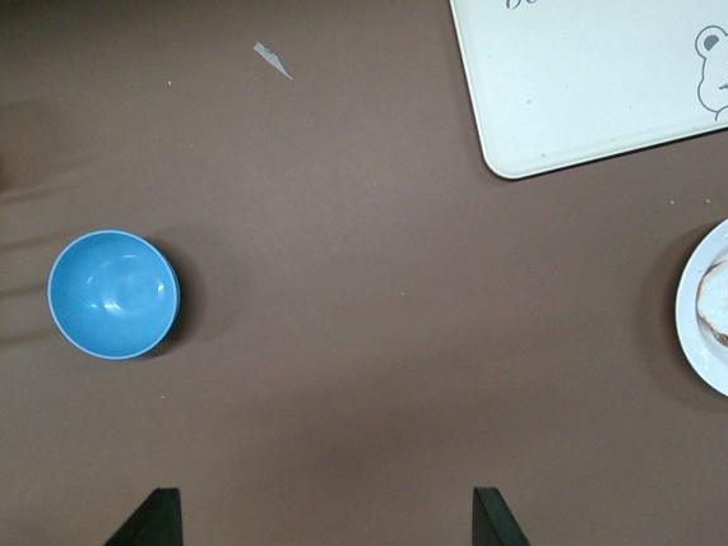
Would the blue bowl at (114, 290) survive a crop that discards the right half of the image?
yes
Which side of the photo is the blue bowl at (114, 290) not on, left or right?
right
